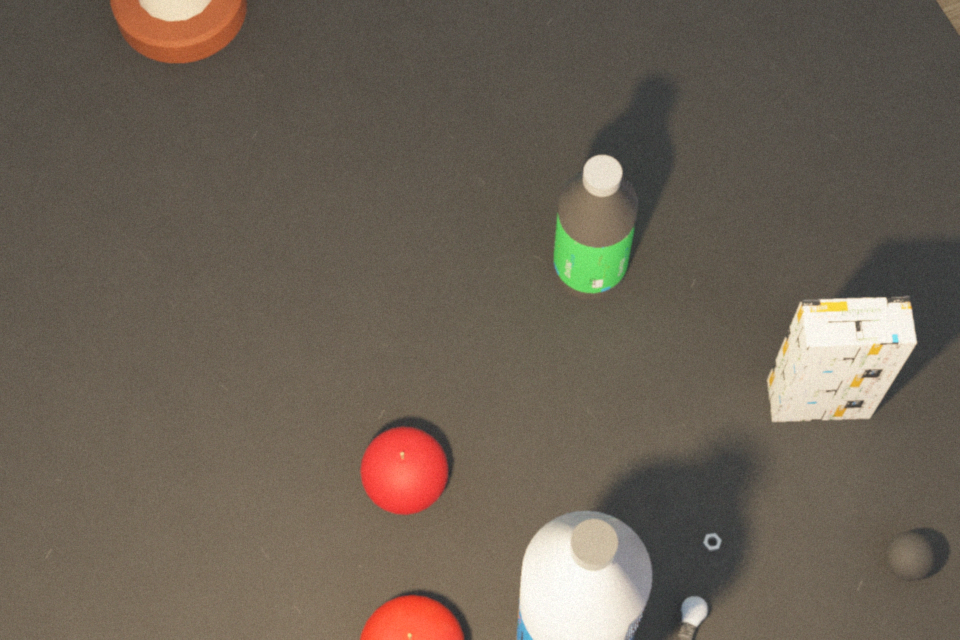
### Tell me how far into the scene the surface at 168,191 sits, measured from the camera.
about 1.52 metres

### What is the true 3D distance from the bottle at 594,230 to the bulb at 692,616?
about 0.32 metres

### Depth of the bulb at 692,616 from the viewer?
about 1.34 metres

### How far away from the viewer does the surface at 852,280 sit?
about 1.48 metres

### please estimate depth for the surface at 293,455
about 1.42 metres

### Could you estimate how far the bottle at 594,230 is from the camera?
about 1.36 metres

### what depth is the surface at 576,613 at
about 1.11 metres

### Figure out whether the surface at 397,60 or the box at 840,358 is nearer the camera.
the box at 840,358

